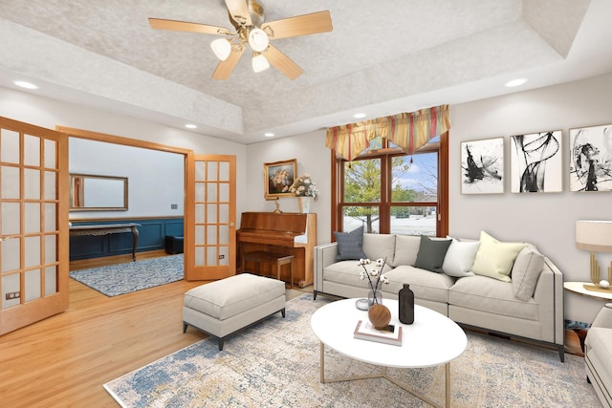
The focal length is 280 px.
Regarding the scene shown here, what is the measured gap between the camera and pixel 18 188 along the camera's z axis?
292cm

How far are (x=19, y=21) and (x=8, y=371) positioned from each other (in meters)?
2.91

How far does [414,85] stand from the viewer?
3068 mm

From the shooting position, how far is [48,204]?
3.19m

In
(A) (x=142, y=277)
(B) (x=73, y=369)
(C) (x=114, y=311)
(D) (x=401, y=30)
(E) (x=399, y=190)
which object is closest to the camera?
(B) (x=73, y=369)

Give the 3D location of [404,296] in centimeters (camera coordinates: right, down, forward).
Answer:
(71, 66, 200)

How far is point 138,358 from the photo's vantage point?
230 cm

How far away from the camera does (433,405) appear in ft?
5.78

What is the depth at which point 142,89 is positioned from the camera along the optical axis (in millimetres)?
3424

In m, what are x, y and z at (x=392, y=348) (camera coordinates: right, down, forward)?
(0.53, 0.88, 1.72)

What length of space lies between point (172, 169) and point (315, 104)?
5225 millimetres

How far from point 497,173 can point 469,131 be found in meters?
0.59

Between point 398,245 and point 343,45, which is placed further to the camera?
point 398,245

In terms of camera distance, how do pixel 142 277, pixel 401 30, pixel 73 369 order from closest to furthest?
pixel 73 369
pixel 401 30
pixel 142 277

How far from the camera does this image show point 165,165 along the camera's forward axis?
7363mm

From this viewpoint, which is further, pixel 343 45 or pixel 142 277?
pixel 142 277

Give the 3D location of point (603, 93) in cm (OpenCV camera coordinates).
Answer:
(285, -106, 268)

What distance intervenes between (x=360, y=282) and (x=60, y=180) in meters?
3.72

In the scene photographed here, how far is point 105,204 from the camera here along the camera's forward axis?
20.5 feet

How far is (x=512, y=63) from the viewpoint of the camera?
2.56 meters

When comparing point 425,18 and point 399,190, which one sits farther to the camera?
point 399,190

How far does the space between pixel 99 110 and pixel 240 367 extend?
357cm

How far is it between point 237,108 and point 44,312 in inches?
142
